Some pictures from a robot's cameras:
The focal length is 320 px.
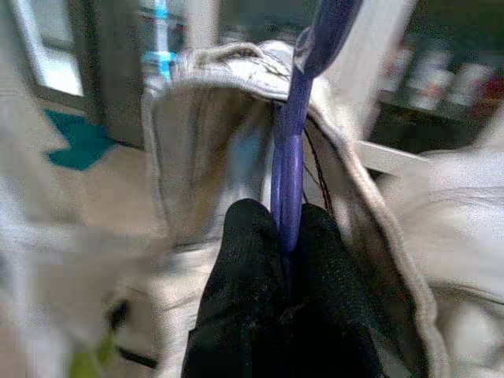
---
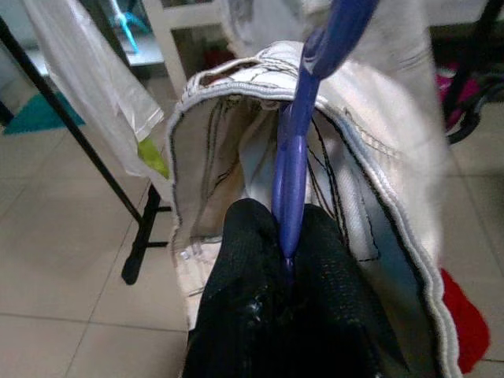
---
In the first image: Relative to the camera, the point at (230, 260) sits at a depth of 0.07 m.
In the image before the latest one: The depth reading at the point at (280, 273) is 0.06 m.
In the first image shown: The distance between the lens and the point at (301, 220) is 0.08 m.
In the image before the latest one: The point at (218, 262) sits 0.07 m from the camera.
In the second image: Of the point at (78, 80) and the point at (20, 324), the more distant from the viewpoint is the point at (20, 324).
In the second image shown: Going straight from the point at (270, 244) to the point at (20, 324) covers 1.08 m.
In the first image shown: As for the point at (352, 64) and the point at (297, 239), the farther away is the point at (352, 64).
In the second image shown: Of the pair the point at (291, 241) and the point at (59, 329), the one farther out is the point at (59, 329).
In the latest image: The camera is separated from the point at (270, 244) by 0.07 m.
